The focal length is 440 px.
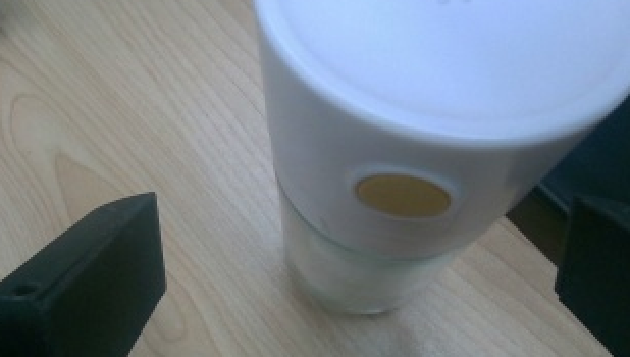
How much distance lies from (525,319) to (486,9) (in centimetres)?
15.2

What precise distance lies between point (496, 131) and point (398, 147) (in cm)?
1.4

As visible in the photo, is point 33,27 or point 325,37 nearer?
point 325,37

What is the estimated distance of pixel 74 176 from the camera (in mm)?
209

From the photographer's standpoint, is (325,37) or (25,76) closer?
(325,37)

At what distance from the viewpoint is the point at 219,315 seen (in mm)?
181

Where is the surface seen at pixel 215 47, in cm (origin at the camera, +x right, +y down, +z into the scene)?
(-5.6, -7.3, 24.9)

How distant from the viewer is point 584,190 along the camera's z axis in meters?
0.20

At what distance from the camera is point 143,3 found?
26.4 centimetres

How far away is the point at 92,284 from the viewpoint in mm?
70

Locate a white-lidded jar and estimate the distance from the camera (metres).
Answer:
[418, 121], 0.063 metres

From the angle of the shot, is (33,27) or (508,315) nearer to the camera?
(508,315)

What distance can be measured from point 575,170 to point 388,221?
0.515 ft

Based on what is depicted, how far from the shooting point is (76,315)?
66 millimetres

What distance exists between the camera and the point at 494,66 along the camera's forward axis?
0.07 meters

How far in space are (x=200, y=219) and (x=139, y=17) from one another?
0.445 feet

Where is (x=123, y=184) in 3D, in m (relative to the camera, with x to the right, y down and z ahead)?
(-0.090, 0.003, 0.208)

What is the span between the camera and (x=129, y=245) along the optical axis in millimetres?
81
